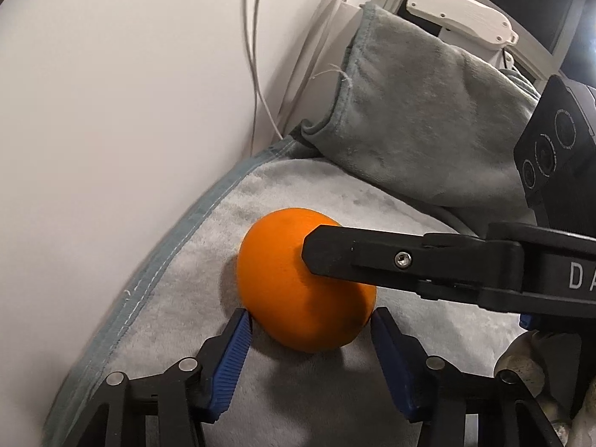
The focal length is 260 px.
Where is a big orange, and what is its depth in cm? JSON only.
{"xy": [311, 312], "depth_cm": 10.3}
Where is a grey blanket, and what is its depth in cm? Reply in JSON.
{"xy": [426, 122], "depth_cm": 24.9}
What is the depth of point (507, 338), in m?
0.197
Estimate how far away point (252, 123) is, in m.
0.205
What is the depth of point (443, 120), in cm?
24.1
